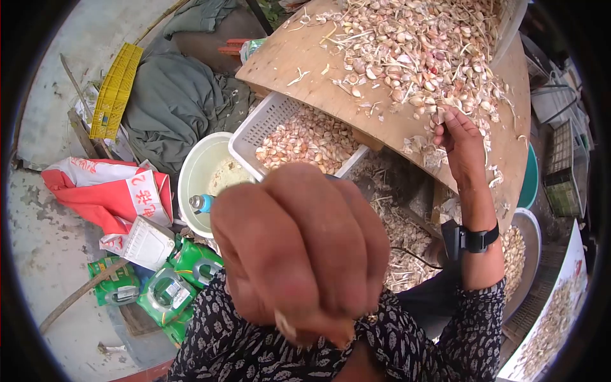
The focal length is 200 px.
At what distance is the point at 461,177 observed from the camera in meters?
0.229

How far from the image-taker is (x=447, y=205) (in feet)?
1.496

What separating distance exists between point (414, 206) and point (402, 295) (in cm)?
29.6

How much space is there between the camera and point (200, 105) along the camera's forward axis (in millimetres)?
892

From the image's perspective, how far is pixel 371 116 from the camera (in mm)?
389

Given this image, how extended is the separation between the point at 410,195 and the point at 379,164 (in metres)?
0.186

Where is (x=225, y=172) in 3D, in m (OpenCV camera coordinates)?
(-0.444, -0.124, 1.020)

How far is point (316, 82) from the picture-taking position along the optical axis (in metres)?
0.434

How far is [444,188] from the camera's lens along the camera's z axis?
0.463m

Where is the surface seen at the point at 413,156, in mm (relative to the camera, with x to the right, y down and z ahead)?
(223, -79, 356)

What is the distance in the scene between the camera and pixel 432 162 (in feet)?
1.114

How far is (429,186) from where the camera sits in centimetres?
53.5

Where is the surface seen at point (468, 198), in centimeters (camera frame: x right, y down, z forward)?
(24.8, 0.5, 22.1)

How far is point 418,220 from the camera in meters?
0.698
